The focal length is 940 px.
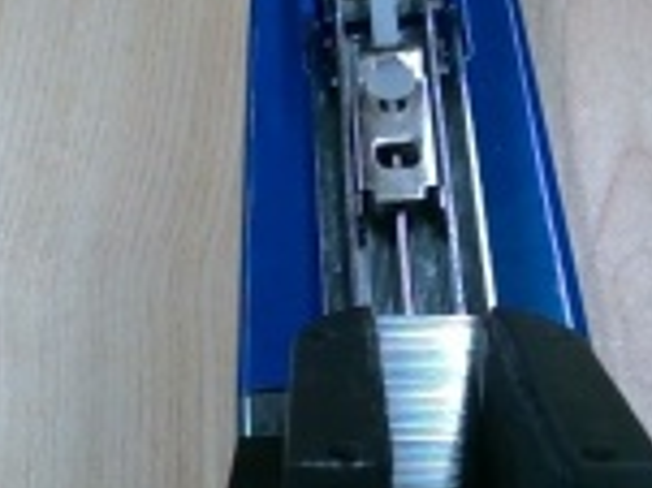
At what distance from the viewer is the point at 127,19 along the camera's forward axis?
0.626ft

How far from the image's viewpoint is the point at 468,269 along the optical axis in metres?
0.135

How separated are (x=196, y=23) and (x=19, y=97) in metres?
0.037

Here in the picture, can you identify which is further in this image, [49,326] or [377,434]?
[49,326]

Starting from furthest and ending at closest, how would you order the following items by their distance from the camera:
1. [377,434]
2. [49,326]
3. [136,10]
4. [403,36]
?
[136,10] > [49,326] > [403,36] > [377,434]

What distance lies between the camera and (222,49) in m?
0.186

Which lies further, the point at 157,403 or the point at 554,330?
the point at 157,403

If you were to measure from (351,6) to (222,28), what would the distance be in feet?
0.153

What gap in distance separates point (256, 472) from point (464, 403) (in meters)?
0.023

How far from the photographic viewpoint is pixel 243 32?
18.6 centimetres

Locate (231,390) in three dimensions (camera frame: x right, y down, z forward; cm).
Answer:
(-1.6, 2.5, 16.0)

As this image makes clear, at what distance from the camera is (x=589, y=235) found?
0.163 m

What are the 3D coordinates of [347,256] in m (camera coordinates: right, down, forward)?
(0.003, 0.002, 0.139)

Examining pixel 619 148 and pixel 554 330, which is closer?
pixel 554 330

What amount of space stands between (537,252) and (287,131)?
4.7 cm

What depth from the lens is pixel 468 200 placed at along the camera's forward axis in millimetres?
140

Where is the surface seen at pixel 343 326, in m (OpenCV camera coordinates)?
(0.002, 0.009, 0.097)

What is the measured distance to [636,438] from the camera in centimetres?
7.5

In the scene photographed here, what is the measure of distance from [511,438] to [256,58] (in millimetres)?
105

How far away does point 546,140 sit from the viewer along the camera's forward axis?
0.160m

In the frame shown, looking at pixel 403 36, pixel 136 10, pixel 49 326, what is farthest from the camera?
pixel 136 10

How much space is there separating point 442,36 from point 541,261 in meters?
0.039

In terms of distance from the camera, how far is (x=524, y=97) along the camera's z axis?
16.2 centimetres
